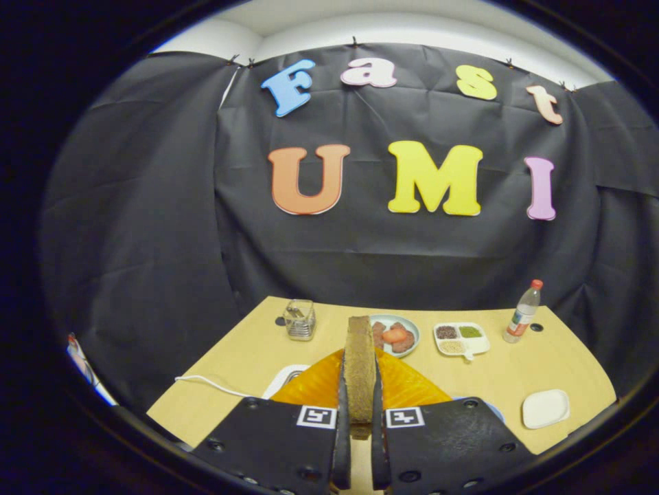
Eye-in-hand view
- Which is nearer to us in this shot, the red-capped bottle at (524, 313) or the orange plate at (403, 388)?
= orange plate
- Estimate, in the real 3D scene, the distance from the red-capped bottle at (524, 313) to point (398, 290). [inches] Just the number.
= 19.4
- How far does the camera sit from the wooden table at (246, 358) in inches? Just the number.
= 19.4
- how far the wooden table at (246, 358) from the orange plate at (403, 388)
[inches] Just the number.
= 21.9
